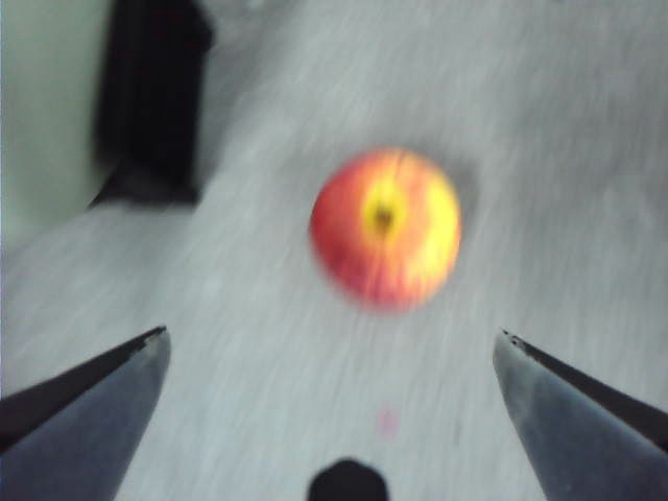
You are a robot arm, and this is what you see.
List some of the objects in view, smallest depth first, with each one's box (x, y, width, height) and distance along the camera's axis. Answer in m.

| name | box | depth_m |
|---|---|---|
| red yellow apple | [310, 148, 151, 160] | 0.208 |
| black plastic object | [94, 0, 119, 202] | 0.237 |

